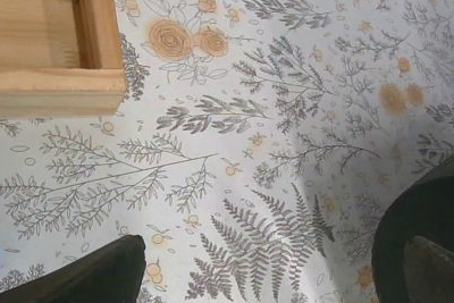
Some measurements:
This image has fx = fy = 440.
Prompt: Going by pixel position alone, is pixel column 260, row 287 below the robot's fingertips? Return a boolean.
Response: true

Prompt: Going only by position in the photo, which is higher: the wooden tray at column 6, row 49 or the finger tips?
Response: the wooden tray at column 6, row 49

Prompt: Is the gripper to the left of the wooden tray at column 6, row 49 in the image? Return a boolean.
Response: false

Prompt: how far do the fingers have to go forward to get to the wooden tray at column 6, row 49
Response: 7.9 in

